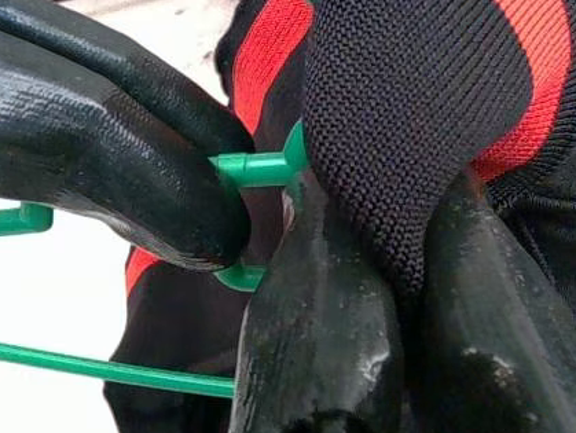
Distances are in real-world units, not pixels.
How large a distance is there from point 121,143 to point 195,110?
0.093ft

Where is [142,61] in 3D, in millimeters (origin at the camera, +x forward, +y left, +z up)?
(112, 30, 33)

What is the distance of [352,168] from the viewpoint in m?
0.06

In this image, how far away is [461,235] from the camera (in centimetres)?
6.2

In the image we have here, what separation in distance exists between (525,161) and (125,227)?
0.07 metres

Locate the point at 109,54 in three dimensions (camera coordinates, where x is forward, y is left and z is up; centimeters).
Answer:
(10.9, 3.6, 3.3)

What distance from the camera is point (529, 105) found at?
3.03 inches

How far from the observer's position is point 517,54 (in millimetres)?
74

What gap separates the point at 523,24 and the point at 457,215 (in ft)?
0.10

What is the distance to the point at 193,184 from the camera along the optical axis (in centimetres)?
9.0

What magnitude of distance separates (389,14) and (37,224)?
8.7cm

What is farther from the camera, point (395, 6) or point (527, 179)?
point (527, 179)

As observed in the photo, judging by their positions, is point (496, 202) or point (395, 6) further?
point (496, 202)

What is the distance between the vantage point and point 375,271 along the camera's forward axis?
61 millimetres

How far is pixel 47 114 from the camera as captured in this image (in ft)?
0.27

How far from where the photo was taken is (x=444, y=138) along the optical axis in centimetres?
6.5

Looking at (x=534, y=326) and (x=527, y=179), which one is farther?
(x=527, y=179)
